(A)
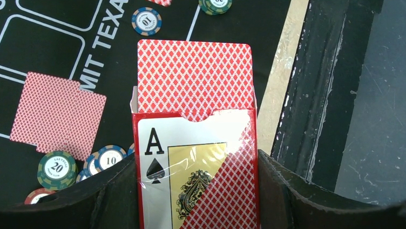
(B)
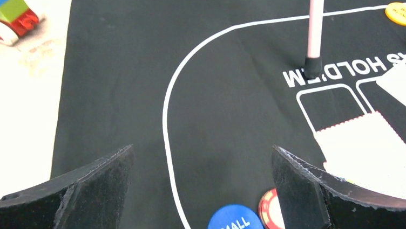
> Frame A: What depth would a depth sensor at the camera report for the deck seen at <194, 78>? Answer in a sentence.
From the lens, the deck seen at <194, 78> is about 12.3 cm away.
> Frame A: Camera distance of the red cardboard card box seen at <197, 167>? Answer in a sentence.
The depth of the red cardboard card box seen at <197, 167> is 11.7 cm.
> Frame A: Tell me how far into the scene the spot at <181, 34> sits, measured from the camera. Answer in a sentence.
The range from the camera to the spot at <181, 34> is 32.9 cm.
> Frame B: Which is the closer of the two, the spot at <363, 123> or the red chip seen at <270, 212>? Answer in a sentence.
Between the spot at <363, 123> and the red chip seen at <270, 212>, the one closer to the camera is the red chip seen at <270, 212>.
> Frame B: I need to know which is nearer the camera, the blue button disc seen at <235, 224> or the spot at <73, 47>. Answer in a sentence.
Weighing the blue button disc seen at <235, 224> against the spot at <73, 47> for camera distance, the nearer is the blue button disc seen at <235, 224>.
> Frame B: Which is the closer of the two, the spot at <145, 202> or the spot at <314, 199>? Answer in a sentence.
Of the spot at <145, 202> and the spot at <314, 199>, the one in front from the camera's view is the spot at <314, 199>.
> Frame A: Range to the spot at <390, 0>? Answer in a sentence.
The camera is separated from the spot at <390, 0> by 37.7 cm.
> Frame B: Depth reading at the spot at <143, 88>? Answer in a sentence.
From the look of it, the spot at <143, 88> is 27.0 cm from the camera.
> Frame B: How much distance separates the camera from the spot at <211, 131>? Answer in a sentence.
From where the picture was taken, the spot at <211, 131> is about 24.0 cm away.
